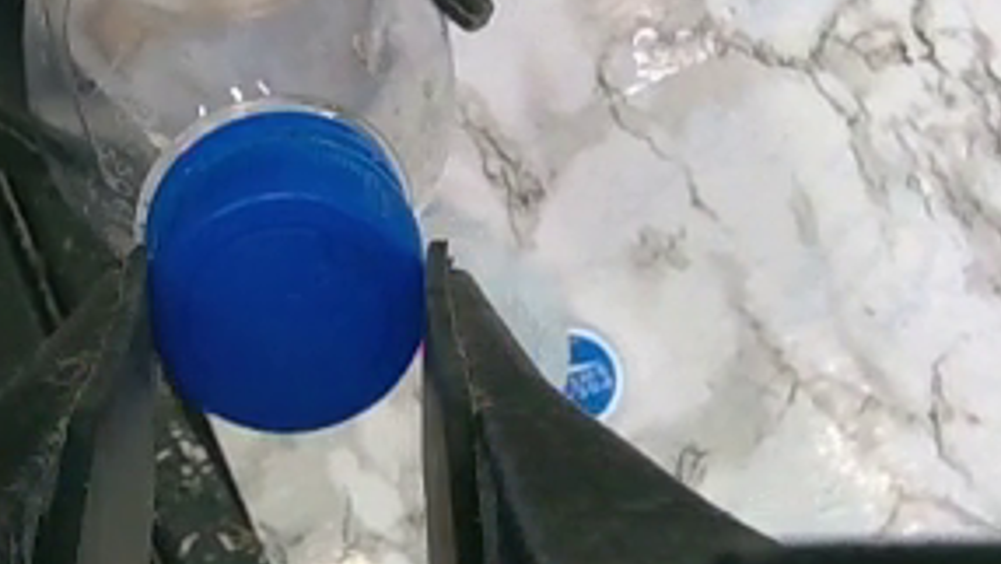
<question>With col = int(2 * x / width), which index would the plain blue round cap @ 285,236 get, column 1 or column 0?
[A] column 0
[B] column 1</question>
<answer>[A]</answer>
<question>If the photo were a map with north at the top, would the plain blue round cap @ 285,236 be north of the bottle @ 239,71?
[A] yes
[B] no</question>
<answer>[B]</answer>
